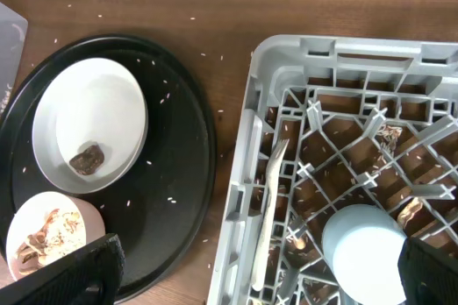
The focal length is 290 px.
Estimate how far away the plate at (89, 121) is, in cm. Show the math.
Actual span ≈ 18.8 cm
Edge pixels: (89, 58), (89, 192)
Span in the image = 192 - 58 = 134 px
Distance = focal length * actual span / span in the image = 290 * 18.8 / 134 = 40.7 cm
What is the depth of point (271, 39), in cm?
25.2
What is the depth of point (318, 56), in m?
0.262
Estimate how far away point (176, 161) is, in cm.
36.3
